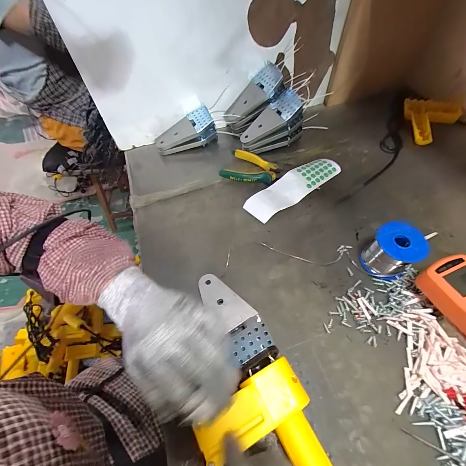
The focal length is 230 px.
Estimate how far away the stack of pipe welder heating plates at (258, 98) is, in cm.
52.6
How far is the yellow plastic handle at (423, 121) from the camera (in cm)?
54.2
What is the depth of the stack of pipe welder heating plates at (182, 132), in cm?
52.9
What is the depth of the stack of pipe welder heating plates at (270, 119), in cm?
51.0
